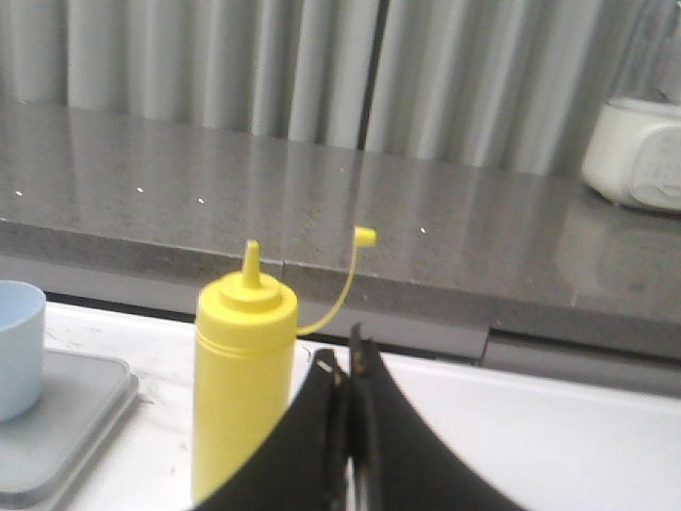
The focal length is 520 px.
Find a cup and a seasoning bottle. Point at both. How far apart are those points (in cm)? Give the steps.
Cup: at (18, 346), depth ≈ 34.4 cm
Seasoning bottle: at (241, 384), depth ≈ 31.5 cm
Difference in the image plane ≈ 15.1 cm
Depth difference = 34.4 - 31.5 = 2.9 cm
Distance = √(difference in the image plane² + depth difference²) = √(15.1² + 2.9²) = 15.4 cm
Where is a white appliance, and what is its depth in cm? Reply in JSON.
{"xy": [635, 154], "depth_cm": 84.2}
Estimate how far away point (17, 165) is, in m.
0.739
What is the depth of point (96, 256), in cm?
56.5
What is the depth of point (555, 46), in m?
1.017
